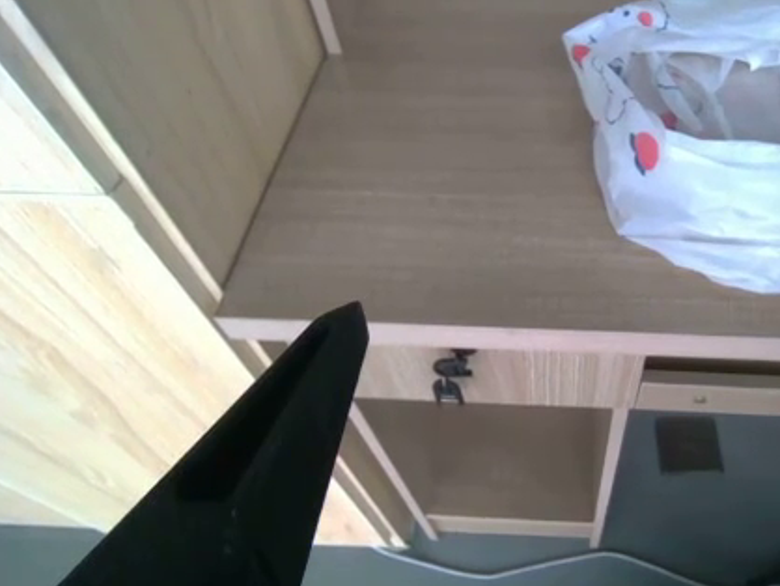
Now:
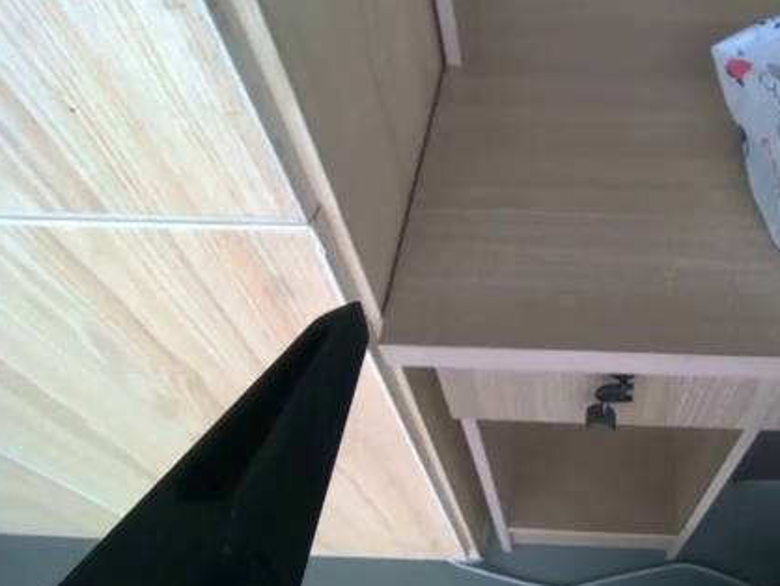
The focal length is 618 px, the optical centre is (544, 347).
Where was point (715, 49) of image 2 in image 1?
[566, 36]
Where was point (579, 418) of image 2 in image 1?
[432, 395]
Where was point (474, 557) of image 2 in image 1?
[398, 544]
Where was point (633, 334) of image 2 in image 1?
[459, 308]
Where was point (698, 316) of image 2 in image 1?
[526, 291]
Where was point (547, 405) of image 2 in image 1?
[405, 382]
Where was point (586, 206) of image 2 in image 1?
[438, 187]
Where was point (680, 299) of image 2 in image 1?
[510, 275]
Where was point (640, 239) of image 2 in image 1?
[484, 219]
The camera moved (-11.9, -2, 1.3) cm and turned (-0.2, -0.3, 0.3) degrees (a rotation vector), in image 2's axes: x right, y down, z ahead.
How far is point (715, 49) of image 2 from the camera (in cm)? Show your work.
Match in image 1: (566, 36)
Lens distortion: small
Without the rotation = (566, 36) rotated by (0.2, 0.3, -0.3) degrees = (568, 33)
Disparity in x = 568 − 715 = -147 px
Pixels from centre = 568 − 544 = 24 px
Depth = (focal length × move right − pixels from centre × move ahead) / disparity = (618 × (-11.9) − 24 × 1.3) / (-147) = (-7354.2 − 31.2) / (-147) = -7385.4 / (-147) = 50.2 cm
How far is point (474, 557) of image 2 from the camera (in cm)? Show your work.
Match in image 1: (398, 544)
Lens distortion: small
Without the rotation = (398, 544) rotated by (0.2, 0.3, -0.3) degrees = (403, 542)
Disparity in x = 403 − 474 = -71 px
Pixels from centre = 403 − 544 = -141 px
Depth = (focal length × move right − pixels from centre × move ahead) / disparity = (618 × (-11.9) − (-141) × 1.3) / (-71) = (-7354.2 − (-183.3)) / (-71) = -7170.9 / (-71) = 101.0 cm
